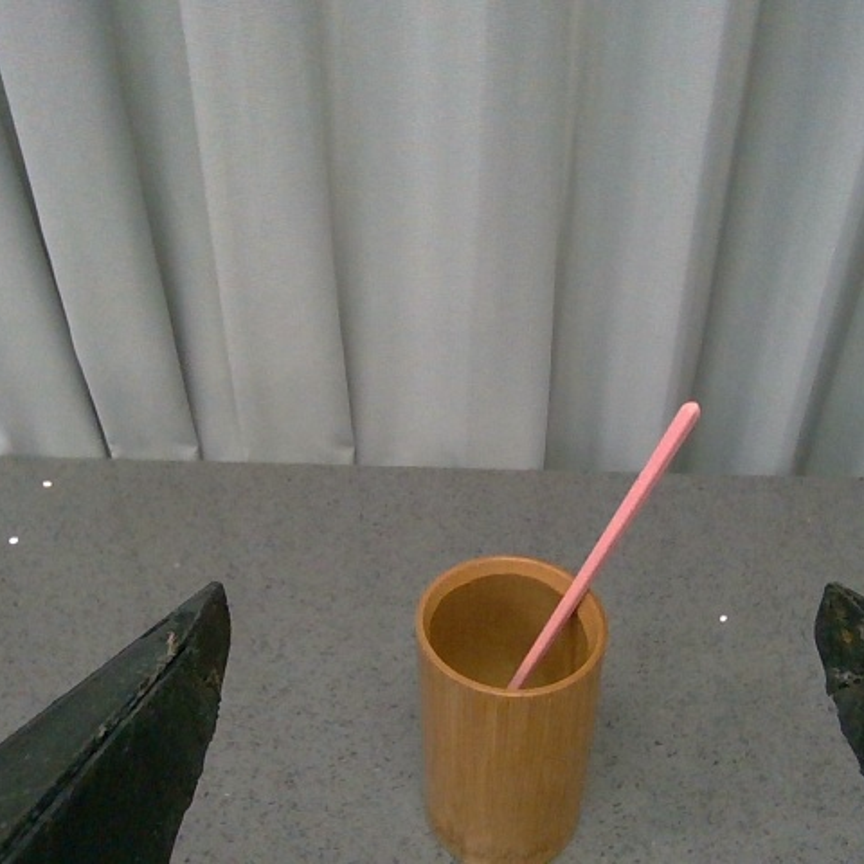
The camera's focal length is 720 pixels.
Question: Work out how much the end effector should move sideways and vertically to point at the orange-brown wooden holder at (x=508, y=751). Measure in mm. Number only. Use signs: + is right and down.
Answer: (+15, +187)

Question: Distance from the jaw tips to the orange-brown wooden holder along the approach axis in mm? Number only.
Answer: 114

